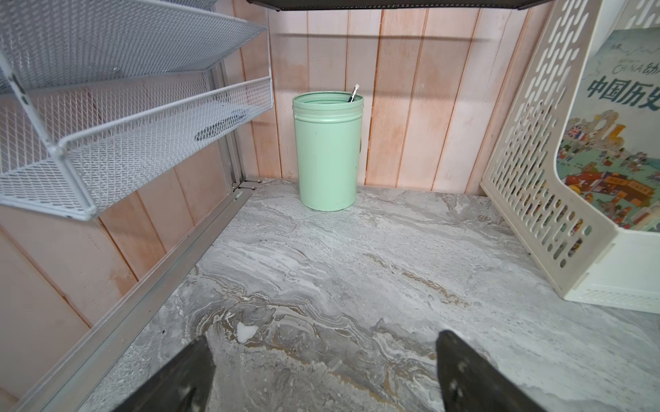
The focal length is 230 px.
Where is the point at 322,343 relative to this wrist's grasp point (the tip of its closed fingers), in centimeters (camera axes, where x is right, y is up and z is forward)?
(-0.1, -6.5, 11.9)

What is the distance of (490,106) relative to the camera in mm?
384

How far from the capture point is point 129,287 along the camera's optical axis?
11.13 inches

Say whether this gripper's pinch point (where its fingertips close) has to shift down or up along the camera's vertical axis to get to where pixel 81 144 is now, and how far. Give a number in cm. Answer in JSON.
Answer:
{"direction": "up", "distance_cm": 8.9}

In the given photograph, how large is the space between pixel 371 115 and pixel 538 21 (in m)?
0.255

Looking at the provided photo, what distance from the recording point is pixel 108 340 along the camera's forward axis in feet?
0.740

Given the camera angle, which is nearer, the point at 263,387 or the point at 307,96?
the point at 263,387

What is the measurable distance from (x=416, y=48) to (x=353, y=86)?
0.357 ft

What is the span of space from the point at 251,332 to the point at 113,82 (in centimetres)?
28.5

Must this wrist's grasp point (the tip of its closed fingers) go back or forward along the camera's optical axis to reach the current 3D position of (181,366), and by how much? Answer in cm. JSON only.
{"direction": "back", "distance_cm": 2.0}

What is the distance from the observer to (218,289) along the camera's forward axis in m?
0.264

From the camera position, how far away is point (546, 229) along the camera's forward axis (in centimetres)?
28.3

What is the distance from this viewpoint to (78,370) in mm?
204

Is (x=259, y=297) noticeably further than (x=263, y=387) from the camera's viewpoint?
Yes

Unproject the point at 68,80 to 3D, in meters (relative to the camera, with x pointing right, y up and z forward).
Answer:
(-0.223, 0.108, 0.202)

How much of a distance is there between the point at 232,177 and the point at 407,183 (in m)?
0.354

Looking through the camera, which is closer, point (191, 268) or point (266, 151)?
point (191, 268)

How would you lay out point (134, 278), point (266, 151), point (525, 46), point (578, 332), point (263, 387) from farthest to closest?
point (266, 151)
point (525, 46)
point (134, 278)
point (578, 332)
point (263, 387)

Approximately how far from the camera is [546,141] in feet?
1.007

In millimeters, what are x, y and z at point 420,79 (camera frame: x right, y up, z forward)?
(161, 205, 383)

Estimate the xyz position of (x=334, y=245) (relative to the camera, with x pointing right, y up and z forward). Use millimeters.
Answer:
(14, -45, 318)

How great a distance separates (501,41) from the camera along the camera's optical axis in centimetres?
34.4

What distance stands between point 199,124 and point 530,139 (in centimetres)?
44.1

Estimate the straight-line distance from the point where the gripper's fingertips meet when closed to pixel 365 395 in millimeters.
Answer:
126

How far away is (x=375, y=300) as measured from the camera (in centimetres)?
24.9

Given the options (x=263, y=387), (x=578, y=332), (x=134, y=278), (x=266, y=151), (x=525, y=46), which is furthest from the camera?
(x=266, y=151)

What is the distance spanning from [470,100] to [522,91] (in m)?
0.068
